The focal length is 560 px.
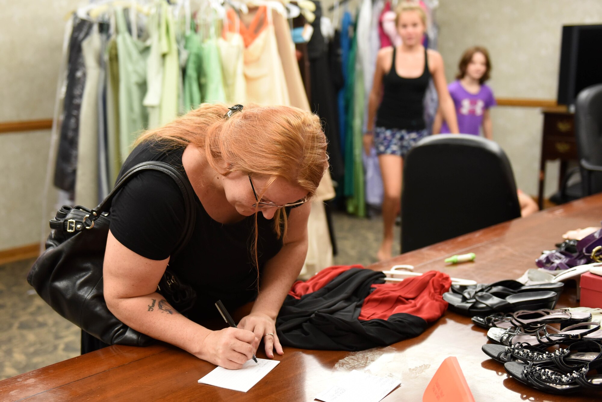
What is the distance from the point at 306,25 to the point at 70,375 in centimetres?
275

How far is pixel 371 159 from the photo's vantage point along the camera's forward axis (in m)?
4.92

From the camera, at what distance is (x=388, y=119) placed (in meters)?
3.71

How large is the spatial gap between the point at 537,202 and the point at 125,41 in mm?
3489

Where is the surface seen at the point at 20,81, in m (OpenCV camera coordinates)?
(-1.86, -0.79, 3.72)

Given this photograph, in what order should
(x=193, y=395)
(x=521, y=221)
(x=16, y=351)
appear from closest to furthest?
(x=193, y=395) → (x=521, y=221) → (x=16, y=351)

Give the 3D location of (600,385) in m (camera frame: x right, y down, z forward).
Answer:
(0.51, 0.31, 0.95)

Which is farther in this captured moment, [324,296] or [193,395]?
[324,296]

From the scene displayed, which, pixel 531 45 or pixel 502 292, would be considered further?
pixel 531 45

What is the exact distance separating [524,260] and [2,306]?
8.86 feet

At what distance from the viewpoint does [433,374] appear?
3.57 ft

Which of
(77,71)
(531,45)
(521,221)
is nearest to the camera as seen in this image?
(521,221)

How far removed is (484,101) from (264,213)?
345cm

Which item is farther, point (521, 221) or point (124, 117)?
point (124, 117)

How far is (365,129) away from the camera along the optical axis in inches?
185

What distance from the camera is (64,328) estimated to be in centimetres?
278

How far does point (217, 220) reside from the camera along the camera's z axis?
124 centimetres

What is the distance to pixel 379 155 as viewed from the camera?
3.73 meters

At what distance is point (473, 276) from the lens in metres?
1.60

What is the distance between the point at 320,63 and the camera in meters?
3.89

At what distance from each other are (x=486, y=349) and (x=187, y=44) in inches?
85.9

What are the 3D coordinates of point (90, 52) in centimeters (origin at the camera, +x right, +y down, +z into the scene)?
(-109, -77, 291)

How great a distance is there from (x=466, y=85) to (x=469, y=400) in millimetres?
3729
